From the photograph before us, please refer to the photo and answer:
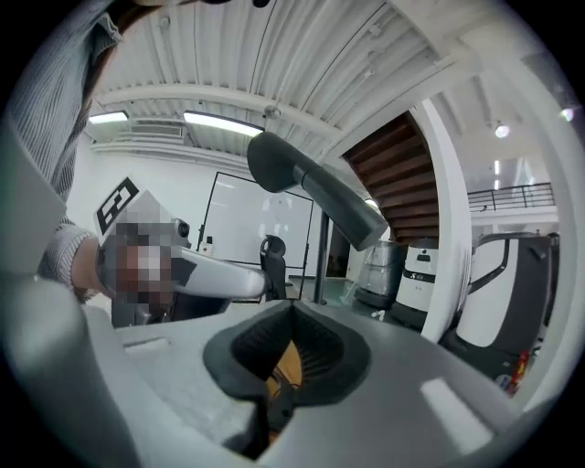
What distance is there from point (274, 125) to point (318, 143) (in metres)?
0.820

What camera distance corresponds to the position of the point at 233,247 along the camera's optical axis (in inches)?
52.67

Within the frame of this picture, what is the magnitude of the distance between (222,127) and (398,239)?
3.956 m

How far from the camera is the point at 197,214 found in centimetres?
249.6

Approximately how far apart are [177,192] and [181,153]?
2.676 feet

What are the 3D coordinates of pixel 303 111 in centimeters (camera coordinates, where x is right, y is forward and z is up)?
(11.0, 153.5, 169.7)

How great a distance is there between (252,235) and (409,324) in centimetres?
208.9

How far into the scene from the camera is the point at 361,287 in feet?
7.111

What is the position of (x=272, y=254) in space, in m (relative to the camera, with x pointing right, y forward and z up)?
(-0.172, 1.054, -0.164)

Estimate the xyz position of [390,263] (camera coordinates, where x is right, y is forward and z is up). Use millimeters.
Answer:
(1499, 1882, -474)

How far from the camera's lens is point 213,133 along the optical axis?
2077 millimetres

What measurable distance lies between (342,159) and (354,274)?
10.022ft

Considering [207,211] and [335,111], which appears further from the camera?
[335,111]

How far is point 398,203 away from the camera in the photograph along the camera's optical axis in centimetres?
207.7

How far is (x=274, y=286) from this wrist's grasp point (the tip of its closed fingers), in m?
1.152

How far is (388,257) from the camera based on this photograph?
75.02 inches

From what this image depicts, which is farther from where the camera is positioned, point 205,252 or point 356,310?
point 356,310

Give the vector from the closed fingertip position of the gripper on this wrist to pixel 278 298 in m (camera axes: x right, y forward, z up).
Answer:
(-0.132, 0.975, -0.489)

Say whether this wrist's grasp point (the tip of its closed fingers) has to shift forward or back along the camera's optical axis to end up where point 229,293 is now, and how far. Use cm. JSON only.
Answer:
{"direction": "back", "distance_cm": 1.8}

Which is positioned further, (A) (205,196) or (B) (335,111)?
(A) (205,196)

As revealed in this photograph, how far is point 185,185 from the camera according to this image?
2.387 m

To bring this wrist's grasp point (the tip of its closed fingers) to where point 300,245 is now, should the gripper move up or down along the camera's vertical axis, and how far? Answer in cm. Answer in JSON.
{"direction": "down", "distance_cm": 9.6}

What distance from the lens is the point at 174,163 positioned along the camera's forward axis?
226.7cm

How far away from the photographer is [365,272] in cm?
218.3

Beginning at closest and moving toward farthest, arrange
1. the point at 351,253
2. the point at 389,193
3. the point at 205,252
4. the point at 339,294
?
the point at 205,252, the point at 389,193, the point at 339,294, the point at 351,253

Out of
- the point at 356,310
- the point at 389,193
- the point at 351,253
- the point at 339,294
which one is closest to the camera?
the point at 356,310

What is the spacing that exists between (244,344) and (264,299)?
1.203m
